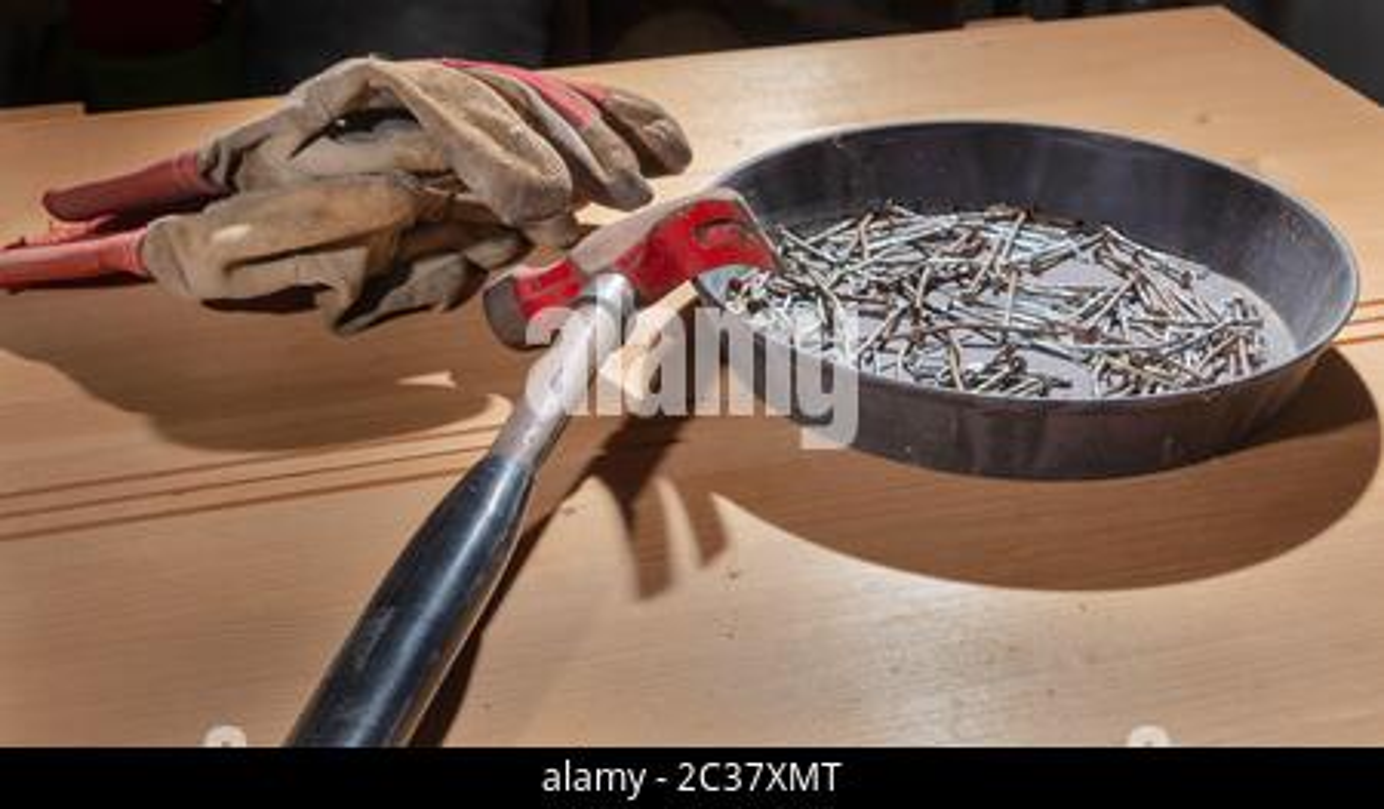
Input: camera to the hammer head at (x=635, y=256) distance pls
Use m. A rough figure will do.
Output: 0.95
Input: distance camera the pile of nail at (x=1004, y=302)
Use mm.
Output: 986
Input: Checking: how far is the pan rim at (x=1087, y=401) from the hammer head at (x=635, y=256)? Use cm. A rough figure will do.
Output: 21
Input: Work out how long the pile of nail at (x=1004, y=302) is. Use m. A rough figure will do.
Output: 0.23
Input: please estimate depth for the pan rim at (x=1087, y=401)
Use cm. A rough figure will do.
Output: 85
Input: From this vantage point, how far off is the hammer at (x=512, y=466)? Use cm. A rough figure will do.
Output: 84
